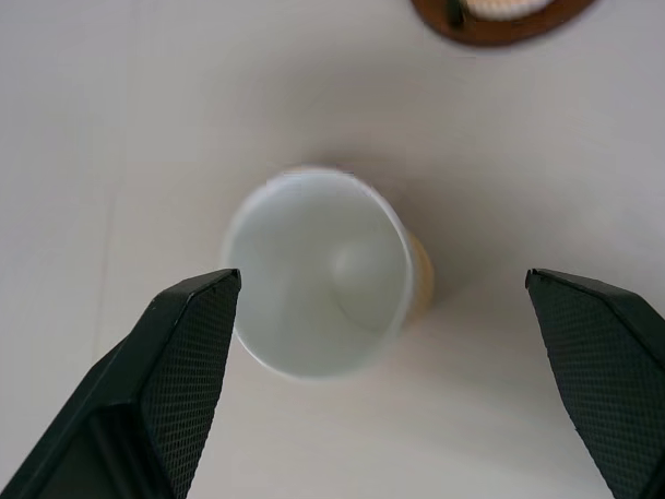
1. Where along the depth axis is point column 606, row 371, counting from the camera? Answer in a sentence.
Point column 606, row 371 is at a depth of 7.3 centimeters.
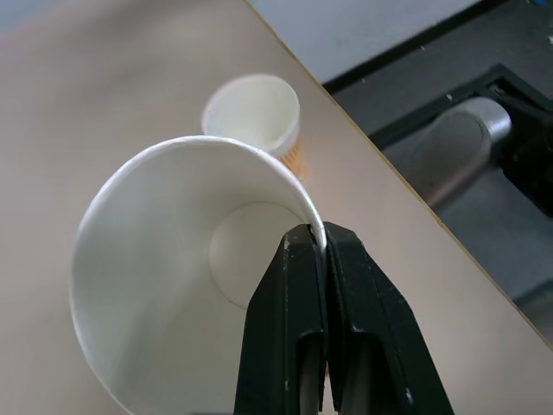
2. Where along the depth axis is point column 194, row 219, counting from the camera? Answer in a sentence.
Point column 194, row 219 is at a depth of 14.1 centimeters.
